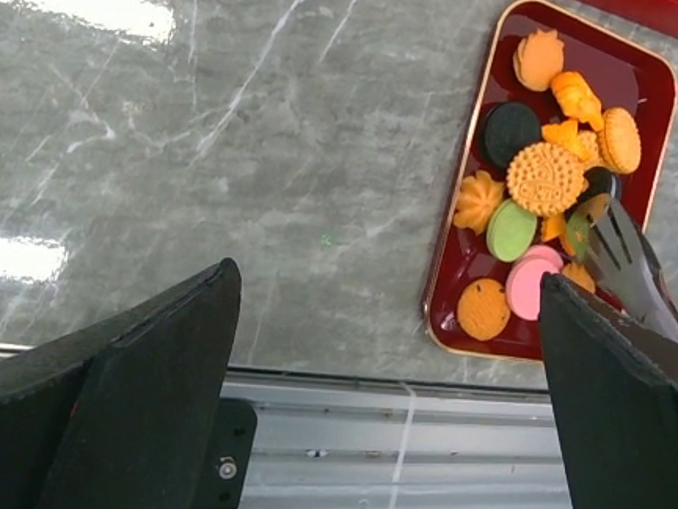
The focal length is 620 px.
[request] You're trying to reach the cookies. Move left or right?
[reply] It's right for the cookies.
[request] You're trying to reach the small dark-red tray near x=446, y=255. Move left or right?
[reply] It's right for the small dark-red tray.
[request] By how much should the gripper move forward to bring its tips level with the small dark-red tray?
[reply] 6.2 inches in the pointing direction.
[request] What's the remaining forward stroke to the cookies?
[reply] 7.5 inches.
